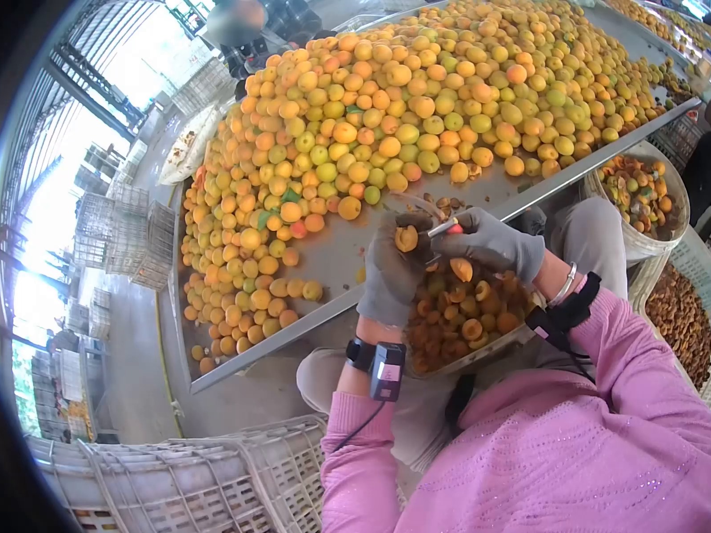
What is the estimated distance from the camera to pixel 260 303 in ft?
1.727

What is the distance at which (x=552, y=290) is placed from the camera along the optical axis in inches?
10.20

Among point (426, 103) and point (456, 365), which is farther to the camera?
point (456, 365)

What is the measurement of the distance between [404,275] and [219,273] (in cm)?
46.7

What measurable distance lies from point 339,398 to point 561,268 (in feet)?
1.038

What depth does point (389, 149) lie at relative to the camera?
0.507 meters

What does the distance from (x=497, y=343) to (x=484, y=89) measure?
0.523 metres

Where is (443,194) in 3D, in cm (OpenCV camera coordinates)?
(16.7, -14.1, 49.5)

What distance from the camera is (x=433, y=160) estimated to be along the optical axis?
0.482 meters

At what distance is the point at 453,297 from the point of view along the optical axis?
0.569m

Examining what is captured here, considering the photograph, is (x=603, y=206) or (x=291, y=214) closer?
(x=603, y=206)

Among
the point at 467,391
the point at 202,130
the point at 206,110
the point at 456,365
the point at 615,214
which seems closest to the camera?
the point at 615,214

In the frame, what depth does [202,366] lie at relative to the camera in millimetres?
571

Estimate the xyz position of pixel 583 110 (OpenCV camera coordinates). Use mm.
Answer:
(442, -328, 338)

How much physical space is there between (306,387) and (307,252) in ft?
0.999

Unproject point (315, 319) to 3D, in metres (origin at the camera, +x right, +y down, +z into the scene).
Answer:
(-0.072, 0.093, 0.475)

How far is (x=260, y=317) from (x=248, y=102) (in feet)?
1.606

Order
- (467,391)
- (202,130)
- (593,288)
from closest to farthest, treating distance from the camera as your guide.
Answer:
(593,288)
(467,391)
(202,130)

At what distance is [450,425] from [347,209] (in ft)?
1.426

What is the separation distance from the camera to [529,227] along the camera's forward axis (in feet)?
2.395

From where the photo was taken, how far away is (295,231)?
1.890 ft

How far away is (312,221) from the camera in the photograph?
22.11 inches

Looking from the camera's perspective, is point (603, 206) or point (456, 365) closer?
point (603, 206)
